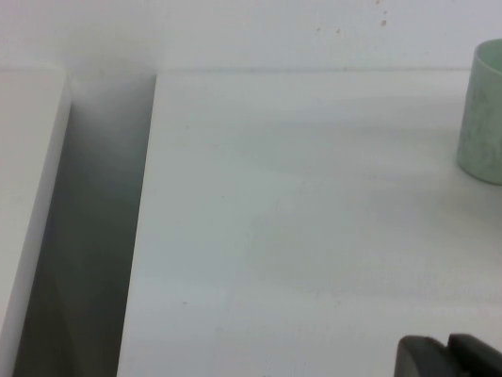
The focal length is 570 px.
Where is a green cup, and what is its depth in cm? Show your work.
Pixel: (493, 112)
Edges: (489, 40), (489, 182)
Apparent span = 182 − 40 = 142 px
Actual span ≈ 10.3 cm
Distance from the camera = focal length × actual span / apparent span = 570 × 10.3 / 142 = 41.3 cm
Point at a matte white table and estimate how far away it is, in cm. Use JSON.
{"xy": [296, 284], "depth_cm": 35.2}
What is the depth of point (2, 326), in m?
0.329
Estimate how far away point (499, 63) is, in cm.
42.7
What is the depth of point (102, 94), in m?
0.609
